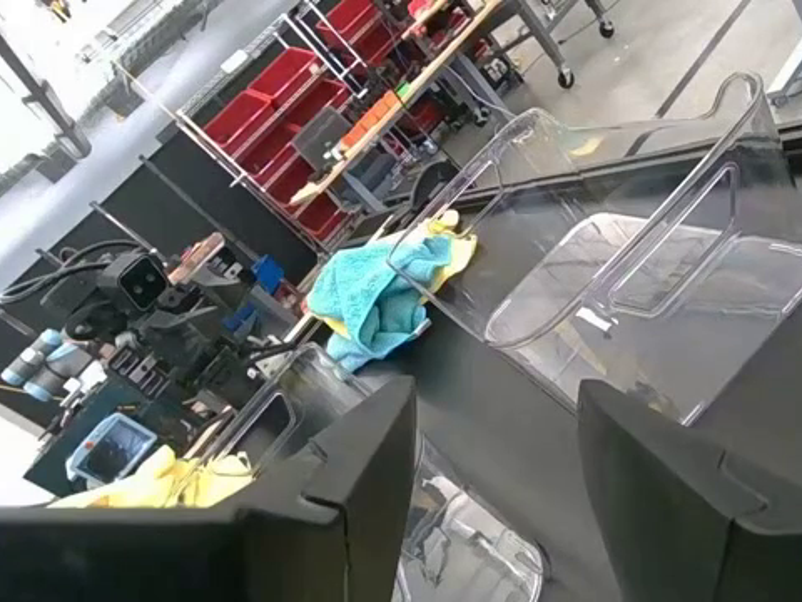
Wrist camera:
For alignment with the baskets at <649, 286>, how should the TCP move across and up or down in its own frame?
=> 8.5cm right, 2.8cm down.
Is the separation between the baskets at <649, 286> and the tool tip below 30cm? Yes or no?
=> Yes.
